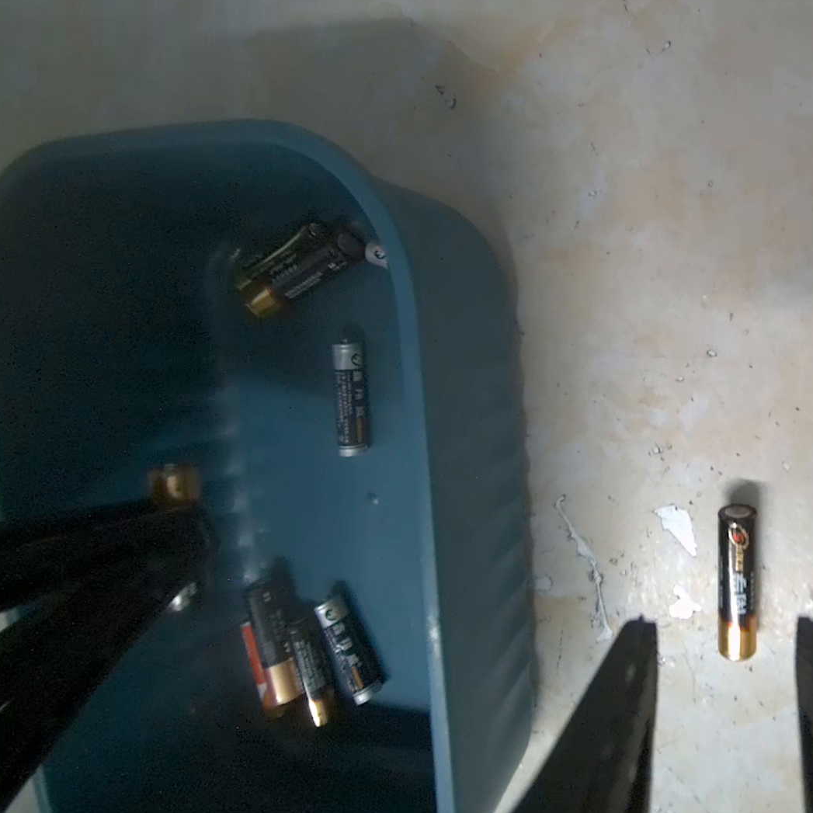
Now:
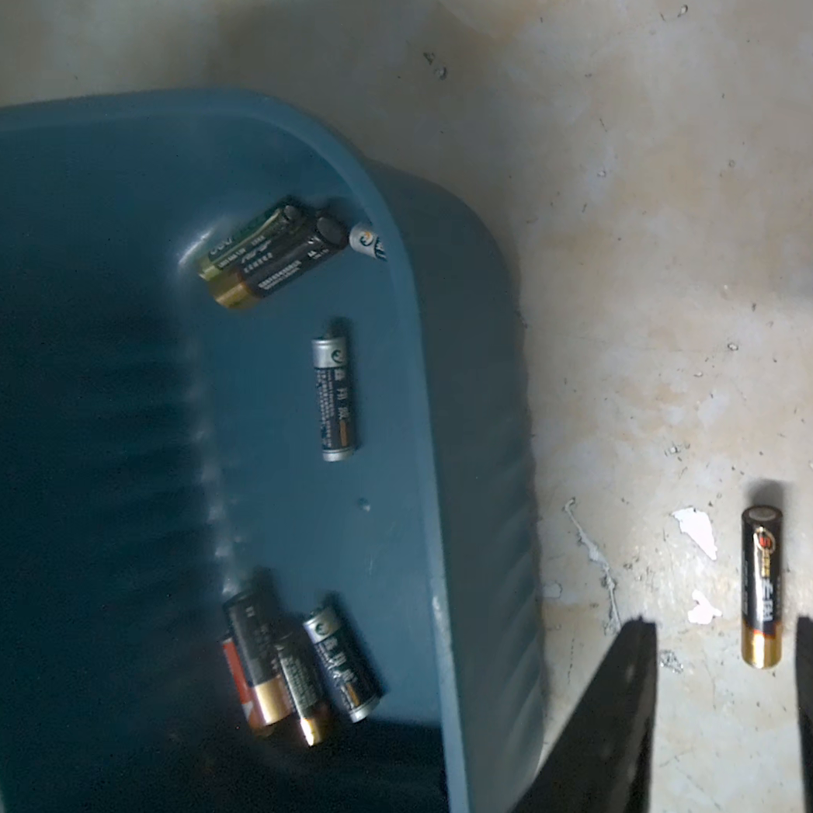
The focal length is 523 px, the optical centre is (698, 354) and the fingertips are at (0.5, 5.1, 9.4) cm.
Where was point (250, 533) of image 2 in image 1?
[270, 523]
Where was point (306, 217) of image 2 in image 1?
[328, 233]
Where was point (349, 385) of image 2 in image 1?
[364, 387]
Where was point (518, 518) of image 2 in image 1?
[506, 512]
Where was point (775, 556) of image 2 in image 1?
[749, 552]
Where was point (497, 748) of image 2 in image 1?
[482, 732]
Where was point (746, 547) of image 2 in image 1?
[722, 543]
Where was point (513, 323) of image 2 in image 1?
[511, 330]
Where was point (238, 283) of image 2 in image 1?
[266, 292]
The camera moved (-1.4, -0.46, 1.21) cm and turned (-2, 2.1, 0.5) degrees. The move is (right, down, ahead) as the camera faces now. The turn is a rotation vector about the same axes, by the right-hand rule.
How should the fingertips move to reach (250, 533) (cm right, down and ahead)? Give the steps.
Match in image 1: (270, 523)
Lens distortion: small
Without the rotation = (270, 523) rotated by (2, -2.1, -0.5) degrees = (243, 512)
Shift in y = 512 - 533 = -21 px
Pixels from centre = 512 - 354 = 158 px
Depth = (focal length * move down - pixels from centre * move ahead) / shift = (523 * (-0.46) - 158 * 1.21) / (-21) = (-240.58 - 191.18) / (-21) = -431.76 / (-21) = 20.6 cm
Right of the camera ≈ -17.8 cm
Down from the camera ≈ 6.6 cm
Offset = (right, down, depth) - fingertips = (-17.8, 6.6, 20.6) - (0.5, 5.1, 9.4) = (-18.3, 1.5, 11.2) cm
Between the fingers? no
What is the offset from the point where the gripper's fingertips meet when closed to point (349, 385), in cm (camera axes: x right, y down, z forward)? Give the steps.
Match in image 1: (364, 387)
Lens distortion: small
Without the rotation = (364, 387) rotated by (2, -2.1, -0.5) degrees = (337, 372)
Shift in y = 372 - 385 = -13 px
Pixels from centre = 372 - 354 = 18 px
Depth = (focal length * move down - pixels from centre * move ahead) / shift = (523 * (-0.46) - 18 * 1.21) / (-13) = (-240.58 - 21.78) / (-13) = -262.36 / (-13) = 20.2 cm
Right of the camera ≈ -13.6 cm
Down from the camera ≈ 1.1 cm
Offset = (right, down, depth) - fingertips = (-13.6, 1.1, 20.2) - (0.5, 5.1, 9.4) = (-14.1, -4.0, 10.8) cm
Between the fingers? no
